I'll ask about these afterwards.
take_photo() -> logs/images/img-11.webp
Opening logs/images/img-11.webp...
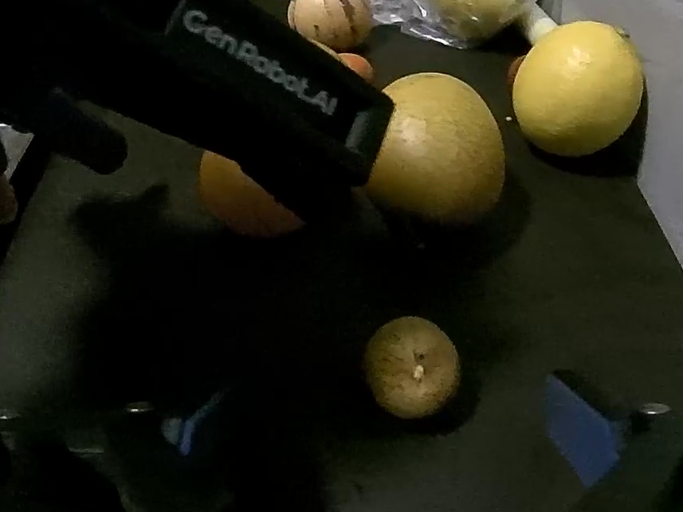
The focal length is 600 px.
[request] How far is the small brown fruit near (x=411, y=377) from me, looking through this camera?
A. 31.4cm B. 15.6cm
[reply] B.
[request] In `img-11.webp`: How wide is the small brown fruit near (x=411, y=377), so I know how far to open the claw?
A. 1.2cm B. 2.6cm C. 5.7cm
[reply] B.
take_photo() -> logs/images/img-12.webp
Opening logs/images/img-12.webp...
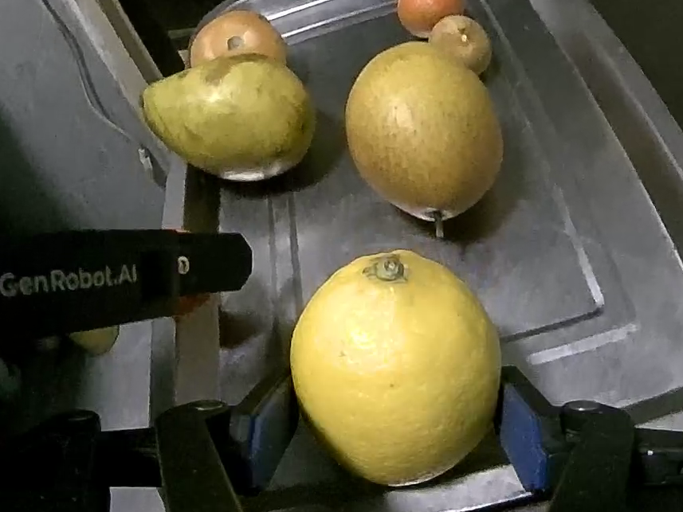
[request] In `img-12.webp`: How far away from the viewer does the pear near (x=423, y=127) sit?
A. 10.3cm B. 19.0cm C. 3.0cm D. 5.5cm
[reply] B.
